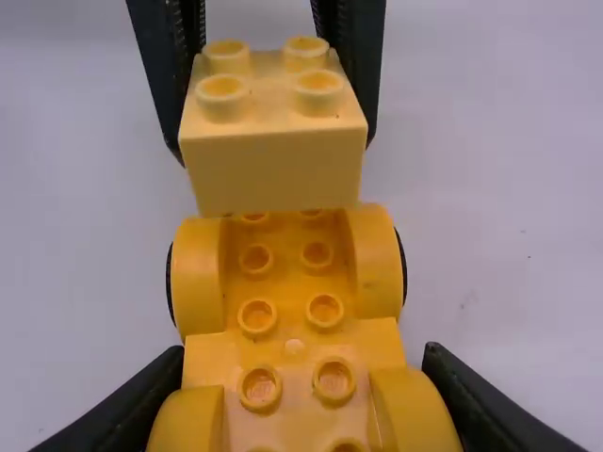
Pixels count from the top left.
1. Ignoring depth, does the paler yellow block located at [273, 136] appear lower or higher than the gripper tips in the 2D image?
higher
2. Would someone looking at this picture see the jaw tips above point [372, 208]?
no
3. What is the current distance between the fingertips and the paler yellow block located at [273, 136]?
roughly 60 millimetres
